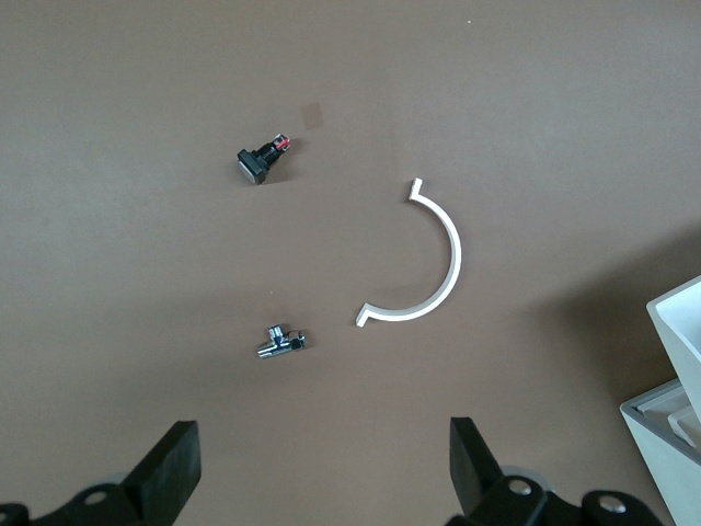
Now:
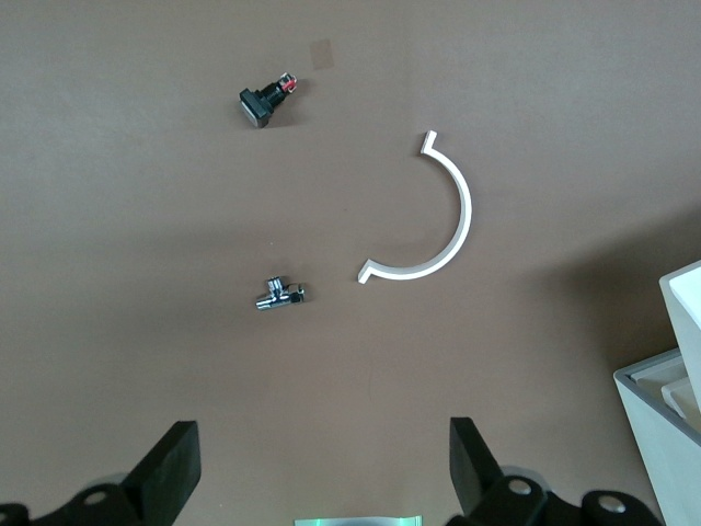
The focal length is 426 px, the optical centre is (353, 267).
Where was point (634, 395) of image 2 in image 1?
[643, 427]
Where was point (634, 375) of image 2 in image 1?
[640, 407]
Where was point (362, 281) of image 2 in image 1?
[360, 324]
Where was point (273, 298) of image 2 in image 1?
[274, 346]
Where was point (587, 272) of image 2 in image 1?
[580, 304]
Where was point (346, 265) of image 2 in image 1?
[344, 310]
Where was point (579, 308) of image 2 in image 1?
[577, 341]
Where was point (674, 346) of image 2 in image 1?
[674, 376]
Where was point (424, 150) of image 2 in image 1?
[412, 197]
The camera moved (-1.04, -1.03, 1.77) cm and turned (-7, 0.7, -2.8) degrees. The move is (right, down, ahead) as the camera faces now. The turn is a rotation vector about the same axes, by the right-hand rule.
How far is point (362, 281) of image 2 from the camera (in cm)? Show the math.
Match in image 1: (360, 324)
Lens distortion: small
With the camera's turn undone = (360, 324) rotated by (7, -0.7, 2.8) degrees = (353, 272)
Parallax in x = 353 - 362 = -9 px, too small to triangulate
Estimated depth ≈ 52.1 cm
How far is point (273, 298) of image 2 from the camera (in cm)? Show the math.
Match in image 1: (274, 346)
Lens distortion: small
With the camera's turn undone = (274, 346) rotated by (7, -0.7, 2.8) degrees = (267, 289)
Parallax in y = 289 - 298 = -9 px, too small to triangulate
Estimated depth ≈ 52.8 cm
